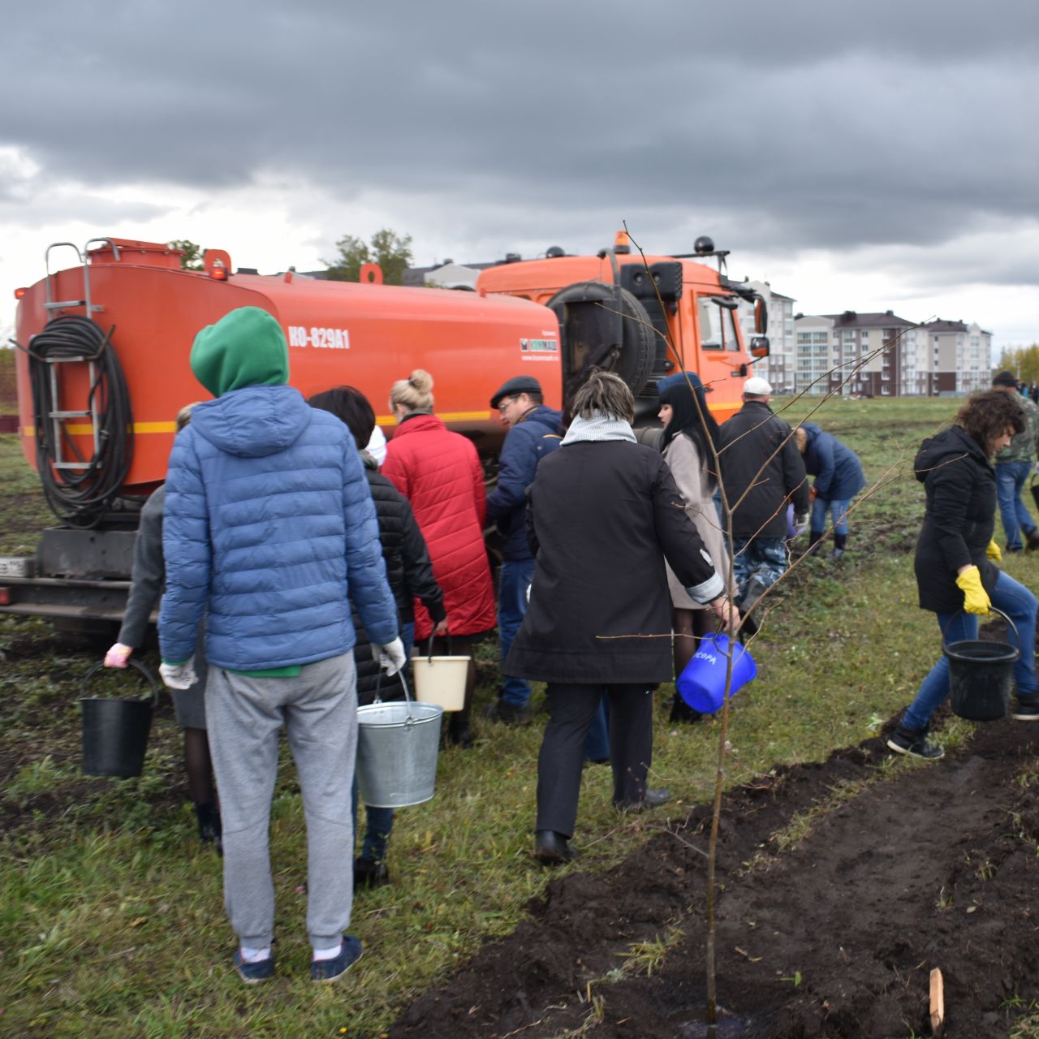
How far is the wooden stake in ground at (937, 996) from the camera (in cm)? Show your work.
Endpoints: (935, 967), (937, 1035)
Real size: about 20.1 cm
Size in pixels = sqrt((937 - 935)^2 + (1035 - 967)^2) = 68 px
Focal length: about 1050 px
Distance = focal length * real size / size in pixels = 1050 * 20.1 / 68 = 310.4 cm
